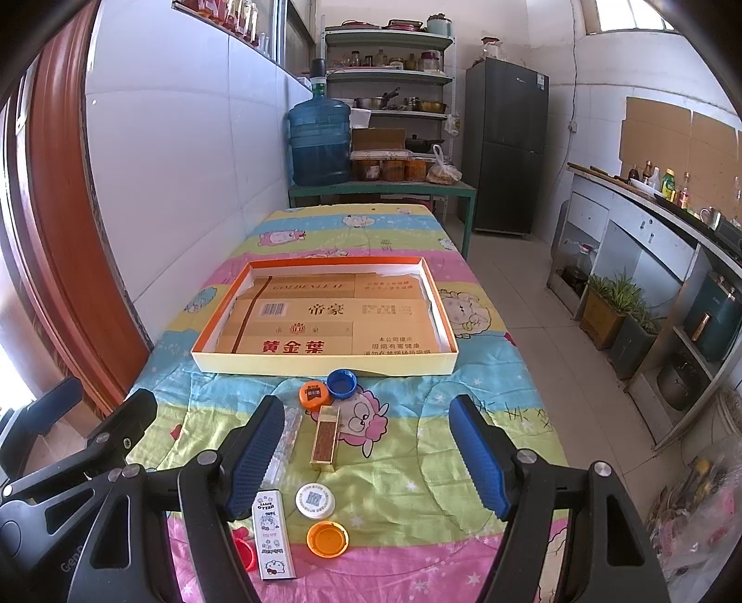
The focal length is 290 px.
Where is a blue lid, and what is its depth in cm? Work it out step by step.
Location: (341, 381)
Edges: (326, 384), (356, 384)
Size in the image = 356 − 326 = 30 px
Physical size ≈ 3.1 cm
Distance = focal length × physical size / size in the image = 290 × 3.1 / 30 = 30.0 cm
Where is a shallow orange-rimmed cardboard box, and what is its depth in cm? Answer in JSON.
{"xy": [436, 363], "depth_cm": 29.2}
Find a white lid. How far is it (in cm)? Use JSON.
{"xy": [315, 501], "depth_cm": 18.6}
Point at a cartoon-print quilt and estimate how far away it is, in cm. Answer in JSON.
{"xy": [423, 536], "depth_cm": 17.1}
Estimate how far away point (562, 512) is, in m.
0.165
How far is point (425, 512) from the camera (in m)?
0.188
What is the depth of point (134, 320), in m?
0.293
